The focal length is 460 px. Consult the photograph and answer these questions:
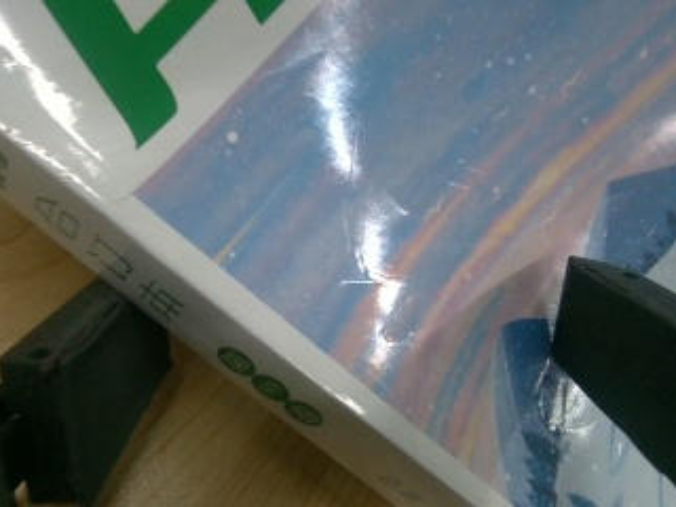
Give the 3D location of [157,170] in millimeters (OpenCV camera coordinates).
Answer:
(-27, -13, 67)

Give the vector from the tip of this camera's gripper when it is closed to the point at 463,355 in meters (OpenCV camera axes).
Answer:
(0.019, 0.011, -0.031)

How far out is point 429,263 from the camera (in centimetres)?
8.4

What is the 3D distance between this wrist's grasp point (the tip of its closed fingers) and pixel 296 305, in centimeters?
4.3

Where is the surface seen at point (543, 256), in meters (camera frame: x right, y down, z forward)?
(0.042, 0.001, 0.095)

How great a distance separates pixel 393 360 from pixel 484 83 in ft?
0.205

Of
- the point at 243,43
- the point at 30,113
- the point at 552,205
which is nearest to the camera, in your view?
the point at 30,113

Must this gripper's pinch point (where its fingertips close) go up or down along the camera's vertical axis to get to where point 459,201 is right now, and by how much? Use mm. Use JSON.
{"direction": "up", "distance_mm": 17}

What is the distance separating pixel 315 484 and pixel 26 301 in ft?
0.255

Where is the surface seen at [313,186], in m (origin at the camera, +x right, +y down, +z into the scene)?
(-0.004, -0.011, 0.079)

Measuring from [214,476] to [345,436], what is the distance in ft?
0.134

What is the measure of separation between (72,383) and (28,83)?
41mm

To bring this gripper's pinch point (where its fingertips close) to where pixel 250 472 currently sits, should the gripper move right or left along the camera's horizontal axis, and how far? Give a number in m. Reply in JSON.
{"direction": "left", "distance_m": 0.023}

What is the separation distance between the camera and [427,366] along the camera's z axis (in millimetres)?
79

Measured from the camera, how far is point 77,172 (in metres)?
0.058

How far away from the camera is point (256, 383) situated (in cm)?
7.2

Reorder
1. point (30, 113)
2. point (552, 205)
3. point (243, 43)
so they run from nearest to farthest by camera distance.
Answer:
point (30, 113)
point (243, 43)
point (552, 205)

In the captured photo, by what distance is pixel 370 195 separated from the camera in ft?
0.273

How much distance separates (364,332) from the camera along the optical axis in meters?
0.076

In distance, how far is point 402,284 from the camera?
0.267ft

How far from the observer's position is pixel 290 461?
106 mm

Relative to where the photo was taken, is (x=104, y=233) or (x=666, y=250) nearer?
(x=104, y=233)

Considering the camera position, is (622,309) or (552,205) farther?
(552,205)

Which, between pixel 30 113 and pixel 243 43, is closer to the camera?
pixel 30 113

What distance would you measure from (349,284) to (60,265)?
7.4 cm

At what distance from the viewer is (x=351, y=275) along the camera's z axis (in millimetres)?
78

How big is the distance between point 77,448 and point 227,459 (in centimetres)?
4.5
